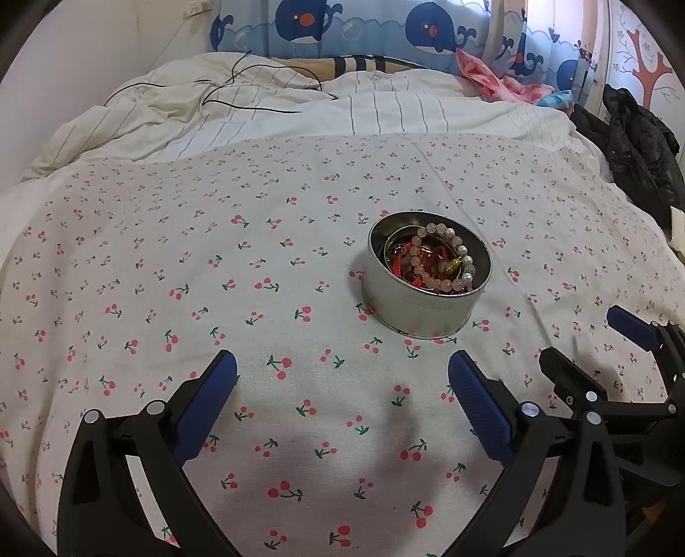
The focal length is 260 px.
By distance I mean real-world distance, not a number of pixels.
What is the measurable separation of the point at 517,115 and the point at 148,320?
893mm

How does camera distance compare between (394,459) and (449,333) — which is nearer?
(394,459)

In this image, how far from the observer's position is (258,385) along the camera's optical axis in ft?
0.505

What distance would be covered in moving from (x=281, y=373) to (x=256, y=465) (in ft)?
0.205

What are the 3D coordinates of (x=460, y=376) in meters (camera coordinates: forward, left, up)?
(0.101, -0.052, -0.042)

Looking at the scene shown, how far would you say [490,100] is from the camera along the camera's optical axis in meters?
0.605

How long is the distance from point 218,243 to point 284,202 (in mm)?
91

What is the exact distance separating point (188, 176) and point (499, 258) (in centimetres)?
43.5

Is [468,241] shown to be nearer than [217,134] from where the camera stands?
Yes

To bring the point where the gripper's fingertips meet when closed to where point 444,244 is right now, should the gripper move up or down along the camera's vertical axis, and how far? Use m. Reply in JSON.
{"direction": "up", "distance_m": 0.063}

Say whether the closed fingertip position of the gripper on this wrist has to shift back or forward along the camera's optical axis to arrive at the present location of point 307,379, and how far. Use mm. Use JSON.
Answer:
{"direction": "forward", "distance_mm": 27}

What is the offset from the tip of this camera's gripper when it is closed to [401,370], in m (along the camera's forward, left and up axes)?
(0.033, -0.040, -0.025)

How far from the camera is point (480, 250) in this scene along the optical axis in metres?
0.193

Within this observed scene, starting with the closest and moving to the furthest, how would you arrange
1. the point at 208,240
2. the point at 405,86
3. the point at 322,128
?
the point at 208,240 → the point at 322,128 → the point at 405,86

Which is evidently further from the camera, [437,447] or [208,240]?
[208,240]

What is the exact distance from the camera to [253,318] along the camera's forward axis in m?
0.182

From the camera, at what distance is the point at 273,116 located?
1.576ft

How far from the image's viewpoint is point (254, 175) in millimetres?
320

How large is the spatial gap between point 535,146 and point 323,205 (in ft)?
1.931

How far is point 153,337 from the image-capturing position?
173mm

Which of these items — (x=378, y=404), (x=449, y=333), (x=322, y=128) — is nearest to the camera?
(x=378, y=404)

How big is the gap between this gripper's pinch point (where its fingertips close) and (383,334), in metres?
0.061

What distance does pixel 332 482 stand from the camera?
11.8 cm

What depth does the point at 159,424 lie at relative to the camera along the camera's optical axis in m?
0.057

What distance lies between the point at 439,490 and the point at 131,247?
1.136ft

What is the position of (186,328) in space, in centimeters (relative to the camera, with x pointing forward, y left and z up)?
(17.7, 11.9, -3.8)

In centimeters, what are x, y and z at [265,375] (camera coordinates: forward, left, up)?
(15.8, 4.8, -6.2)
